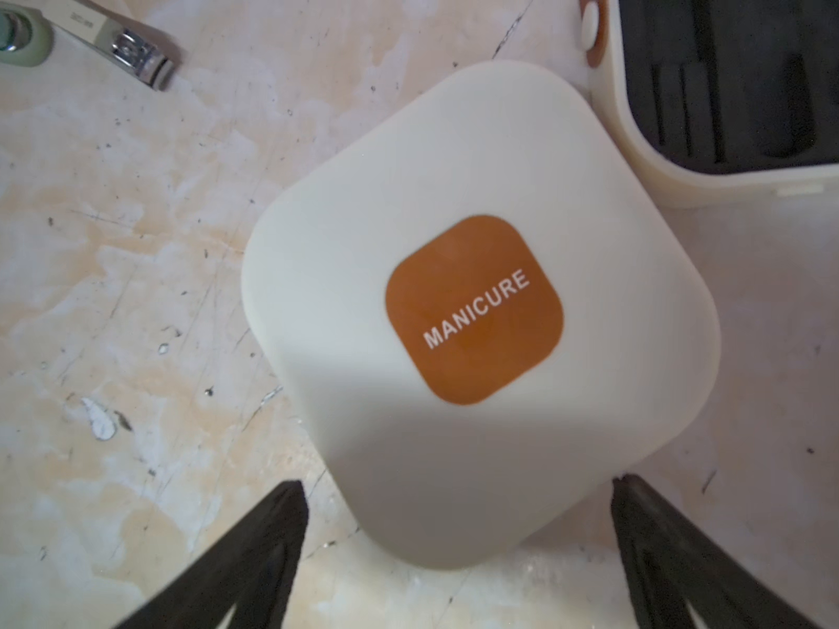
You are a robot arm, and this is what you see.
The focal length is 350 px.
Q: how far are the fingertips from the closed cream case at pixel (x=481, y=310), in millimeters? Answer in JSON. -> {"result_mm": 51}
